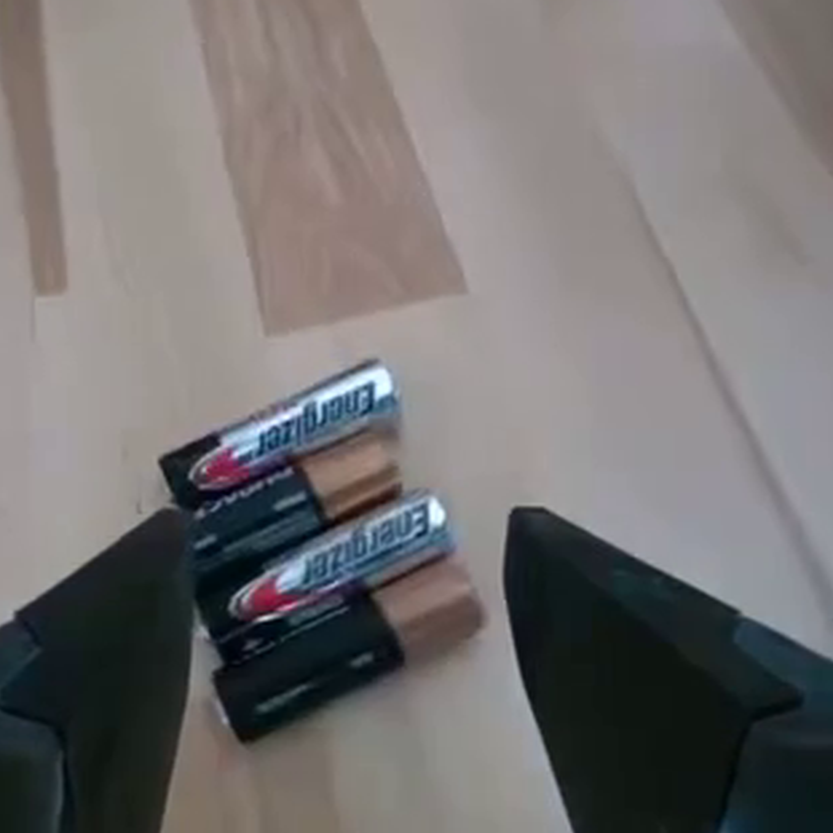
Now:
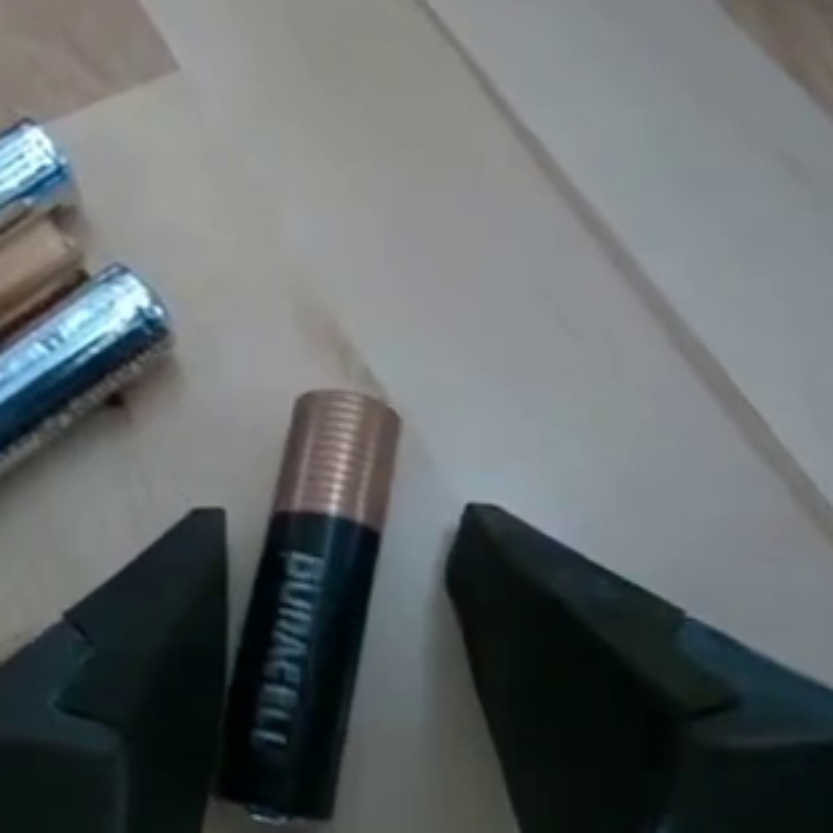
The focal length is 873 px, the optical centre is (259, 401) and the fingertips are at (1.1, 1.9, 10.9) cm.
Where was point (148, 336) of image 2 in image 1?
[441, 553]
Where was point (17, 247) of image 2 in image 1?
[355, 455]
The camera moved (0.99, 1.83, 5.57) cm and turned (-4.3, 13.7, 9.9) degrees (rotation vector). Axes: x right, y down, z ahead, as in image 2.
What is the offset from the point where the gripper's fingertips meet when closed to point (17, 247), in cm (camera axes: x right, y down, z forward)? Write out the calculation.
In image 1: (355, 455)
Lens distortion: small
Without the rotation = (355, 455) rotated by (4.3, -13.7, -9.9) degrees = (148, 390)
Parallax in y = 390 - 247 = 143 px
Pixels from centre = 390 - 401 = -11 px
Depth = (focal length * move down - pixels from centre * move ahead) / parallax = (873 * 1.83 - (-11) * 5.57) / 143 = (1597.59 - (-61.27)) / 143 = 1658.86 / 143 = 11.6 cm
Right of the camera = (x - centre x) * depth / focal length = (17 - 259) * 11.6 / 873 = -3.2 cm
Down from the camera = (y - centre y) * depth / focal length = (247 - 401) * 11.6 / 873 = -2.0 cm
Offset = (right, down, depth) - fingertips = (-3.2, -2.0, 11.6) - (1.1, 1.9, 10.9) = (-4.3, -3.9, 0.7) cm
Would closing now pinch that exact spot? no
